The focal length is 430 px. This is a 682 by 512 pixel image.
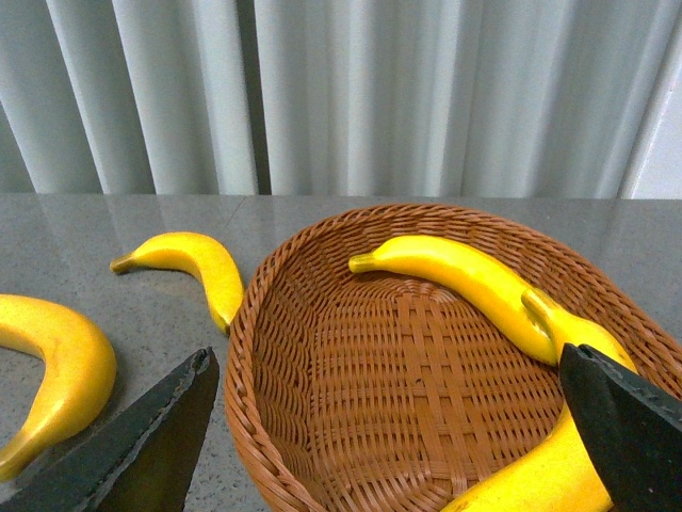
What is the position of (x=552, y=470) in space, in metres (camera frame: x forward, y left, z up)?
(0.191, -0.096, -0.095)

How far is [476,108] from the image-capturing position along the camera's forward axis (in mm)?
593

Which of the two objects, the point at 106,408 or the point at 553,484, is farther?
the point at 106,408

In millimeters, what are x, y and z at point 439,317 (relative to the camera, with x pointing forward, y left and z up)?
(351, -81, -46)

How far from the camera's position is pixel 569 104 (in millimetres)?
578

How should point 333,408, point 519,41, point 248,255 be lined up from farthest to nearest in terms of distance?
point 519,41
point 248,255
point 333,408

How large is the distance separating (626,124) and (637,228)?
6.02 inches

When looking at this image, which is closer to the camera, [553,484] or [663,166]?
[553,484]

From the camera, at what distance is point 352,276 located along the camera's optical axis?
1.288ft

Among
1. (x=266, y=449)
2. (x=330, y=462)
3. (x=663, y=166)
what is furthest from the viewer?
(x=663, y=166)

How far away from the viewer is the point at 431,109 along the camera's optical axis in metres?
0.59

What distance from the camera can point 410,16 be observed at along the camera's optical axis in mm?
538

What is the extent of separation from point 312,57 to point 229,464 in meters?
0.51

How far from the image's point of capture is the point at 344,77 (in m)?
0.57

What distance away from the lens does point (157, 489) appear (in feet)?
0.24

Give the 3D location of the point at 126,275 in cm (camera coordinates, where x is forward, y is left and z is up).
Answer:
(43.1, 22.0, -1.5)

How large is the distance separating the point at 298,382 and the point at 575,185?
0.55 meters

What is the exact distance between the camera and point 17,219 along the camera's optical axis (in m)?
0.55

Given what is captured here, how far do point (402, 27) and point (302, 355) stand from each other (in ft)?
1.49

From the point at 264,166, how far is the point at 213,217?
0.12 meters

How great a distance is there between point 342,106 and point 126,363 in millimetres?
430

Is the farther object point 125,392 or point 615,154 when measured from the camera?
point 615,154

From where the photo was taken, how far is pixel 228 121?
58.6 cm
